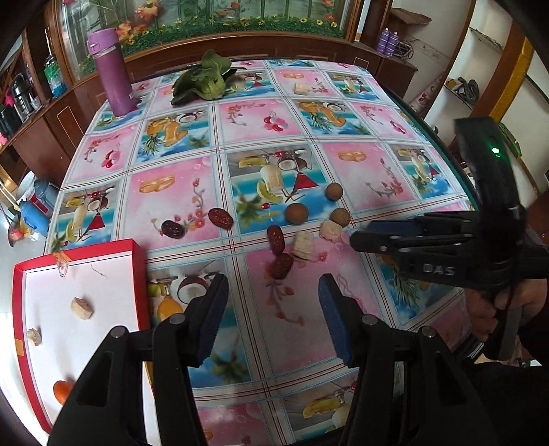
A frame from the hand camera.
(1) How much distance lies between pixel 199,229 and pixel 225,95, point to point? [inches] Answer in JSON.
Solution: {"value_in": 12.0}
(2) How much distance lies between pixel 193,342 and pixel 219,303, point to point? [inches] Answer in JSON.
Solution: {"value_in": 1.3}
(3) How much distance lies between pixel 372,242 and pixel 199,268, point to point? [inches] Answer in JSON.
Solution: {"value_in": 6.5}
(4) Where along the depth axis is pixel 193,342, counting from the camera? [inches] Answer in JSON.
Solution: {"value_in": 2.6}
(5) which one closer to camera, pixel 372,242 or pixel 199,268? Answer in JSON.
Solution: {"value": "pixel 372,242"}
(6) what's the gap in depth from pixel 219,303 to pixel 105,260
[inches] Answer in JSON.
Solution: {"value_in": 3.3}
